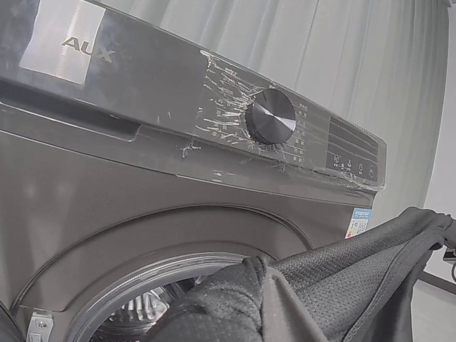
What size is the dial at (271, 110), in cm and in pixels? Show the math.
Actual size ~ 6.1 cm
Edge pixels: (271, 88), (271, 145)
Size in pixels = 145 - 88 = 57 px
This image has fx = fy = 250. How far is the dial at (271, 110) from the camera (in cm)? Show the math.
Distance from the camera = focal length * actual size / size in pixels = 250 * 6.1 / 57 = 26.8 cm
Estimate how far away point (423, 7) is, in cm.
177.6
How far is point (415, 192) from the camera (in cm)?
186.7
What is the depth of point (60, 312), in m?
0.188
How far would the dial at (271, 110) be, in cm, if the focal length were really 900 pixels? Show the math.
Distance from the camera = focal length * actual size / size in pixels = 900 * 6.1 / 57 = 96.3 cm
